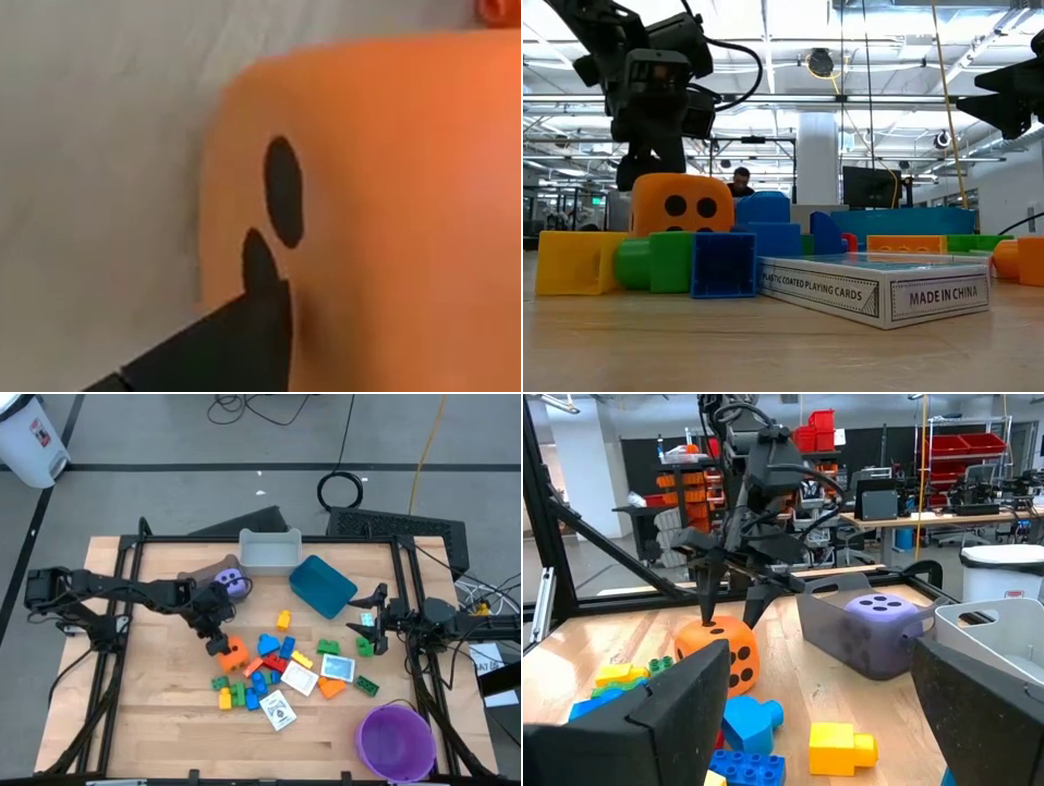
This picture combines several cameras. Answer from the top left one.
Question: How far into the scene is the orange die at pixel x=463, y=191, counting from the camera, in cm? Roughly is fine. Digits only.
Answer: 9

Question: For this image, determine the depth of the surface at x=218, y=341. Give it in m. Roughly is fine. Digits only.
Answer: 0.09

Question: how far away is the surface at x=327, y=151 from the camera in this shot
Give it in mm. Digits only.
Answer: 100

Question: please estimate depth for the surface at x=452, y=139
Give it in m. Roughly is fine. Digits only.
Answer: 0.09

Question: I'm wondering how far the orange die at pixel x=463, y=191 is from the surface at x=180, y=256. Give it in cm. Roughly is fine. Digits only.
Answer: 9

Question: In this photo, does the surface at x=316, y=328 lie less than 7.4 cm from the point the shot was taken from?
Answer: no

